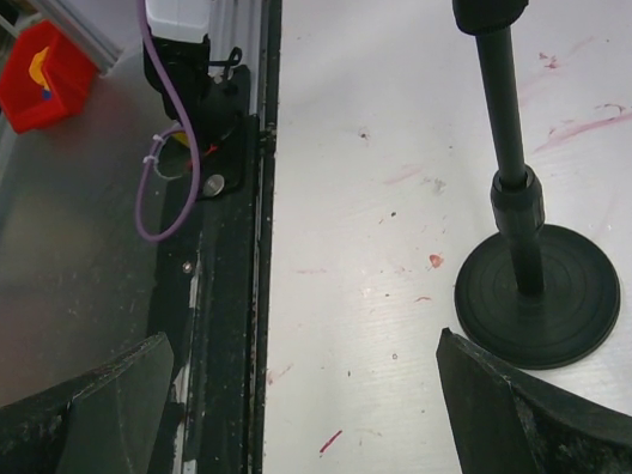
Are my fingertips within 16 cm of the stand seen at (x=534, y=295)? Nope
